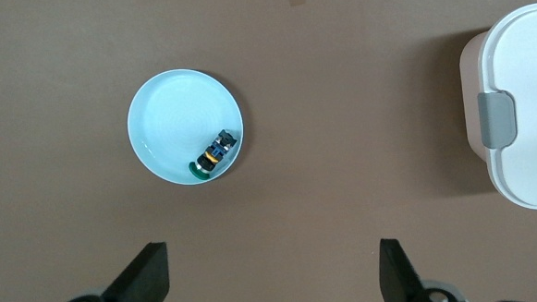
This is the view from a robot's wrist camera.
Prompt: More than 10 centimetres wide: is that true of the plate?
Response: Yes

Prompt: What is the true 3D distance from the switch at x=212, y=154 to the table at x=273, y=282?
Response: 25.3 centimetres

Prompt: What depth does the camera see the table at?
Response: 61.2 centimetres

